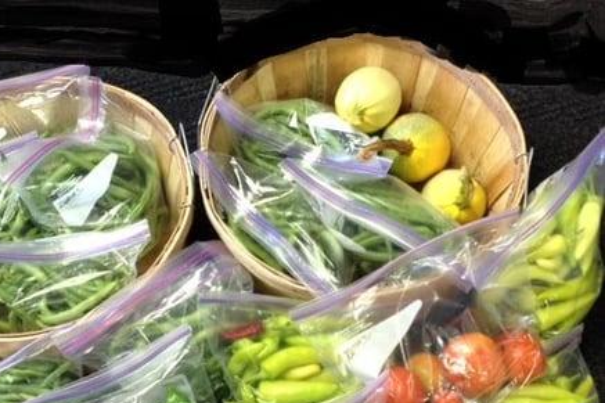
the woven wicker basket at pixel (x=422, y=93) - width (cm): 39.2
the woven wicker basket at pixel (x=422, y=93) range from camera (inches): 72.4
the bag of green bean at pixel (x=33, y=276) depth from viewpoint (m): 1.666
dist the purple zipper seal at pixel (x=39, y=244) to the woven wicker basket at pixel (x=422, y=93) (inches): 21.1
